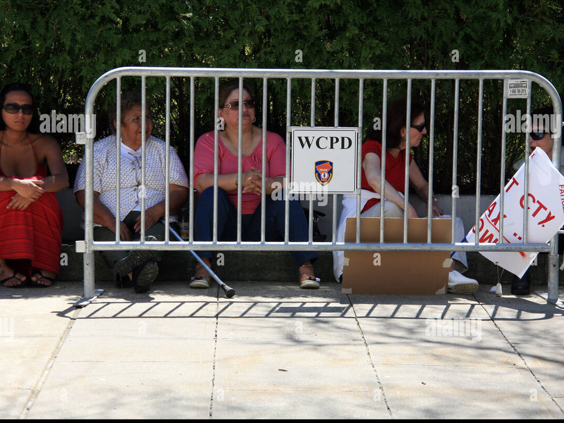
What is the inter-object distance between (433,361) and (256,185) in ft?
6.80

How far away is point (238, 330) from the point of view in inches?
193

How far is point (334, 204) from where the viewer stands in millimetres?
5581

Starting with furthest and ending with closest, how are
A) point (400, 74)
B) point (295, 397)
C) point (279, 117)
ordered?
point (279, 117) → point (400, 74) → point (295, 397)

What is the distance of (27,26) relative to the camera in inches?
247

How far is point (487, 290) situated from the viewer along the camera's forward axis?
20.0 feet

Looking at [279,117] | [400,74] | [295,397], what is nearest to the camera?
[295,397]

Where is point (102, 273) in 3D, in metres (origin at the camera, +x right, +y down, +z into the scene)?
(-1.29, 0.44, 6.18)

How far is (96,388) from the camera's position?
3873mm

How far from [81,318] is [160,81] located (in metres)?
2.17

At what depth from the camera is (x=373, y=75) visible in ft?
18.1

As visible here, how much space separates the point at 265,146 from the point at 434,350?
74.0 inches

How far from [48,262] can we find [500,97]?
371cm

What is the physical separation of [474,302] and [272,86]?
2360mm

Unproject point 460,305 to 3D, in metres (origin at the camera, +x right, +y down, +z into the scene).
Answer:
(1.17, 0.62, 5.62)

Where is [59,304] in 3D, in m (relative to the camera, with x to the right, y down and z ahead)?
(-1.41, 0.59, 5.48)

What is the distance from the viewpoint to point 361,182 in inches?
243

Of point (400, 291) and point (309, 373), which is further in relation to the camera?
point (400, 291)

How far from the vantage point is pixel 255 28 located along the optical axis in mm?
6365

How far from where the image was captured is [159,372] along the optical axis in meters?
4.12

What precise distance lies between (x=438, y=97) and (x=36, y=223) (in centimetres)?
329

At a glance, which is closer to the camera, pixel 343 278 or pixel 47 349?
pixel 47 349

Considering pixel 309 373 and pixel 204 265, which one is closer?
pixel 309 373
